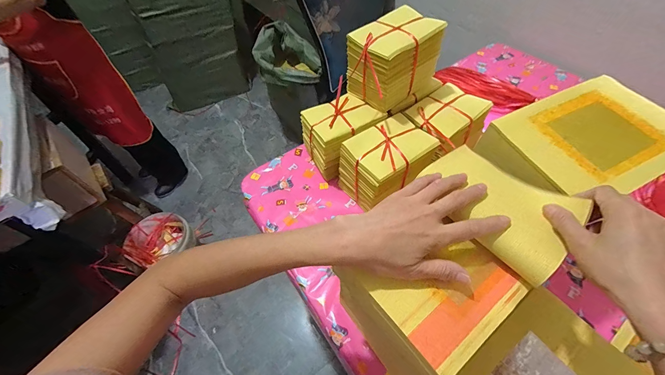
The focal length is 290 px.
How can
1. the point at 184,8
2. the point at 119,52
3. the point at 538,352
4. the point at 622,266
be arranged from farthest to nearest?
the point at 119,52, the point at 184,8, the point at 538,352, the point at 622,266

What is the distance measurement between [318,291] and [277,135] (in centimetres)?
143.4

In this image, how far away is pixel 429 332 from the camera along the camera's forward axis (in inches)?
10.75

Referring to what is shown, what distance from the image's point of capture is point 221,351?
114.9 cm

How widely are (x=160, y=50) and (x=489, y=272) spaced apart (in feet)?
6.812

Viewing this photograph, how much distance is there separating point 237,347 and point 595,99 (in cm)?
131.3

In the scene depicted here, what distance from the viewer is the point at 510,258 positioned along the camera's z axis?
11.51 inches

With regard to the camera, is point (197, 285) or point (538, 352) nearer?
point (197, 285)

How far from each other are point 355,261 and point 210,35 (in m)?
1.889

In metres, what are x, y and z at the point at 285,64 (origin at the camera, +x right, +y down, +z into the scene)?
(-0.274, -0.718, 1.673)

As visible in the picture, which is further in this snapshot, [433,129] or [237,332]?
[237,332]

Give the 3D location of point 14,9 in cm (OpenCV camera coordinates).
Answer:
(-98.7, -55.2, 89.2)

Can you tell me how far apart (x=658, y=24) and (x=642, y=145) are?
2.493 feet

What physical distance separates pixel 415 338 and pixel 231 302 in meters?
1.175

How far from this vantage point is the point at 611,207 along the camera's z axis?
26.4 centimetres

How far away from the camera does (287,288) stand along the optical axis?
1291 mm

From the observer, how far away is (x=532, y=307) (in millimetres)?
393

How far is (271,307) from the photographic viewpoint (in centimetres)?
124.9

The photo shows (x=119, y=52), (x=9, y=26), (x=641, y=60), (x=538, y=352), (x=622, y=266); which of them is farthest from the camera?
(x=119, y=52)

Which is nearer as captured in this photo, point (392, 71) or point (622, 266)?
point (622, 266)

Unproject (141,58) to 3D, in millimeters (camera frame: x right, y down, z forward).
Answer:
(-1258, -849, 1895)

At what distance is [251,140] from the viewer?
6.045 feet

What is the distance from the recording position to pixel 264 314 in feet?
4.047
